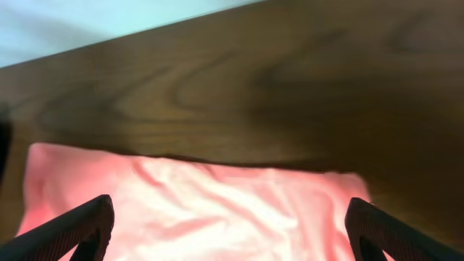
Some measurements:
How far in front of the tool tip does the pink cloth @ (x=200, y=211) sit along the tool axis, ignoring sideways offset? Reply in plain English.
Ignoring sideways offset, the pink cloth @ (x=200, y=211) is ahead of the fingertips along the gripper's axis by 104 millimetres.
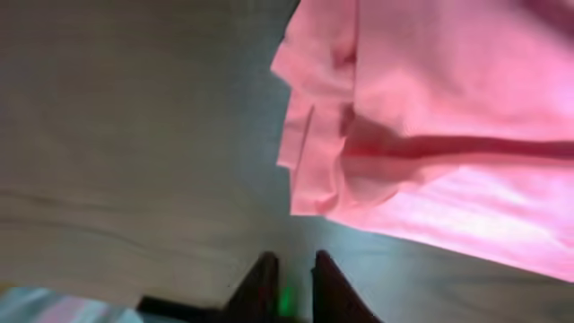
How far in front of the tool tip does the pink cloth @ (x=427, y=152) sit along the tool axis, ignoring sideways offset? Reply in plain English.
Ignoring sideways offset, the pink cloth @ (x=427, y=152) is ahead of the fingertips along the gripper's axis by 57 millimetres.
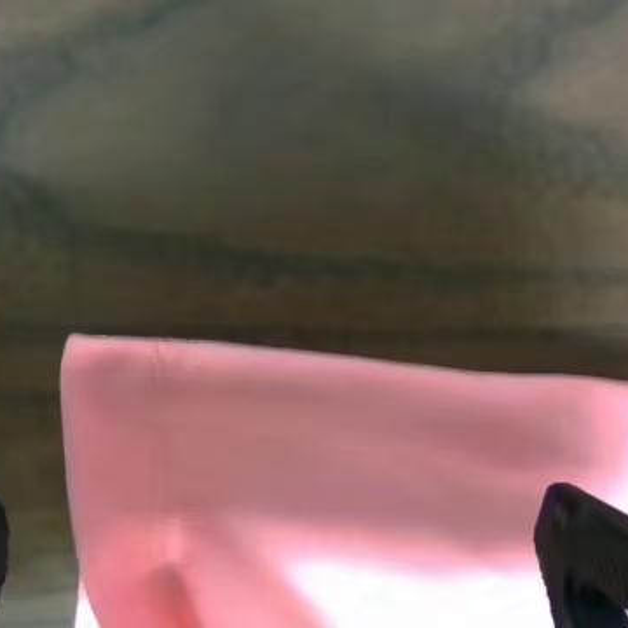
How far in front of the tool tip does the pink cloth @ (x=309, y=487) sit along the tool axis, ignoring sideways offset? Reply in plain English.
Ignoring sideways offset, the pink cloth @ (x=309, y=487) is ahead of the fingertips along the gripper's axis by 17 millimetres.
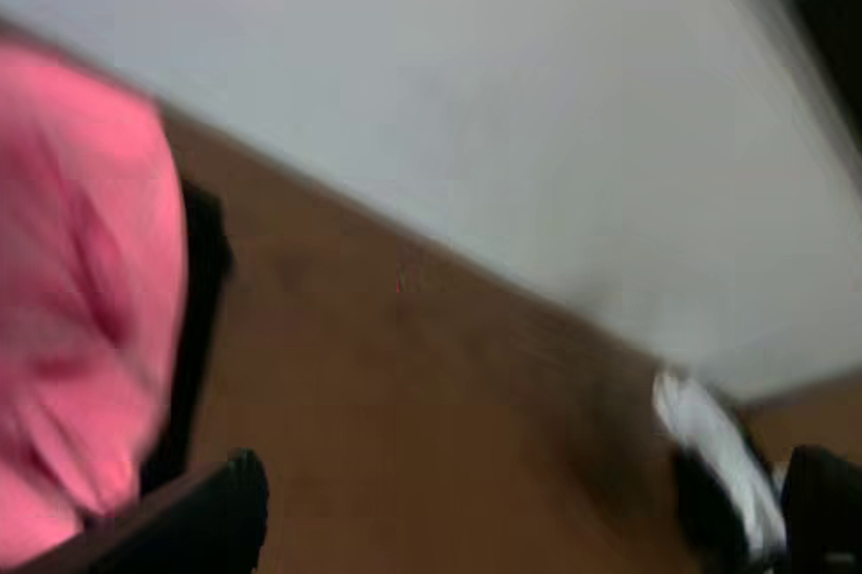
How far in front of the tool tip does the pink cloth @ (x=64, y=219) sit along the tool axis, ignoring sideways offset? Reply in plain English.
Ignoring sideways offset, the pink cloth @ (x=64, y=219) is ahead of the fingertips along the gripper's axis by 161 millimetres.
